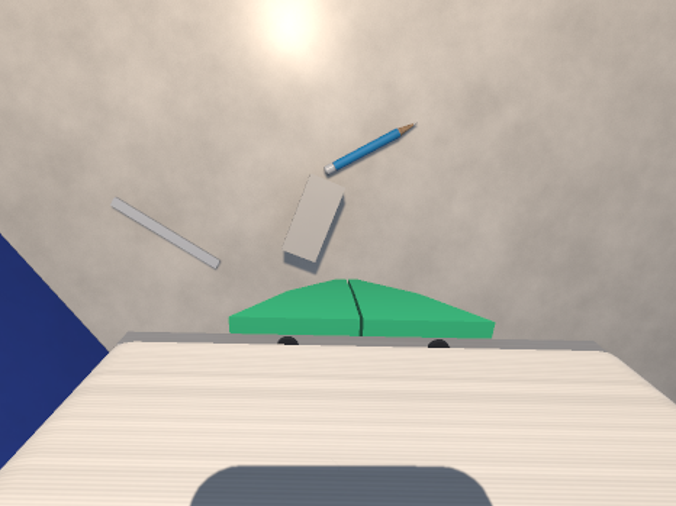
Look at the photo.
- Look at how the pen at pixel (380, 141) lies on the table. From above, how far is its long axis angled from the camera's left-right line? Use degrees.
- 27 degrees
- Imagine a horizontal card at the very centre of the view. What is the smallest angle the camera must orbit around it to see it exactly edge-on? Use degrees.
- 77 degrees
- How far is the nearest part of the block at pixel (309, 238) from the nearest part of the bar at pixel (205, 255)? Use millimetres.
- 57 millimetres
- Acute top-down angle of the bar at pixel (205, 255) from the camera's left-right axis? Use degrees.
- 34 degrees
